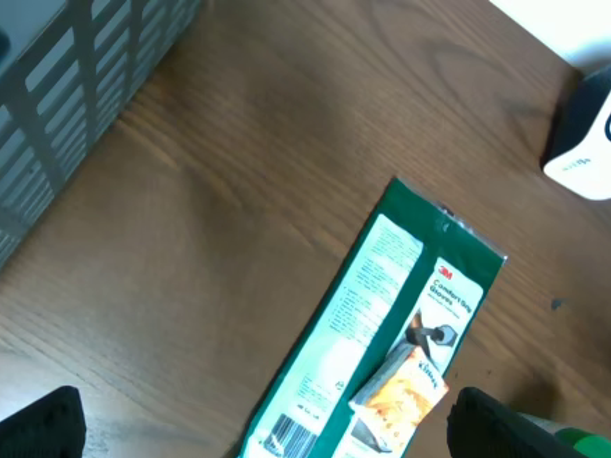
**Is the package at (383, 348) less than 40cm from the gripper's fingertips? Return a boolean.**
True

